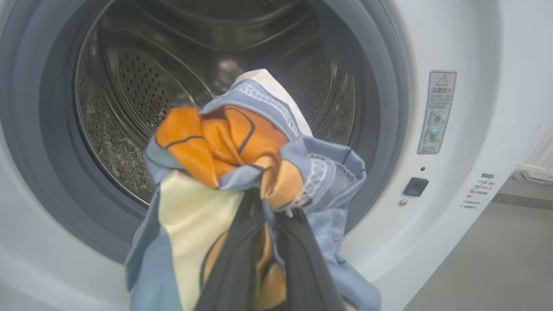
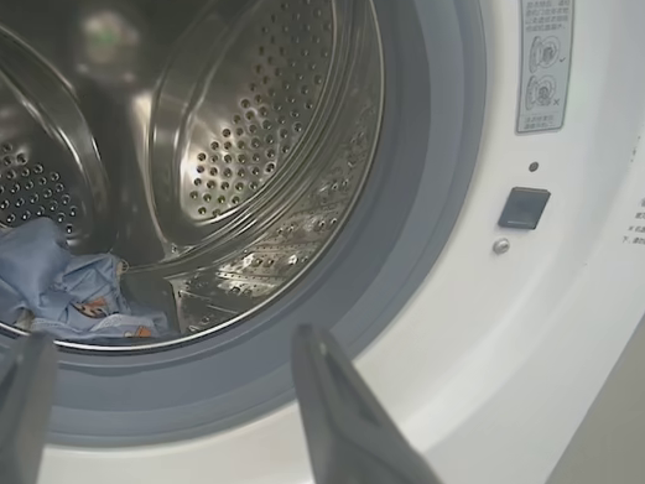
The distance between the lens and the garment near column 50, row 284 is 0.410 m.
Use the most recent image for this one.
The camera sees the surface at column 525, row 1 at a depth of 0.264 m.
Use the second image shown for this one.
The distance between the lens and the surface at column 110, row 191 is 0.642 m.
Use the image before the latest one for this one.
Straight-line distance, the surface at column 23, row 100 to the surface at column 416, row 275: 0.412 m.
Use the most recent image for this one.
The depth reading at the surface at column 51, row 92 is 0.575 m.
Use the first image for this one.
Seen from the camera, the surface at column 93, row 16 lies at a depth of 0.193 m.
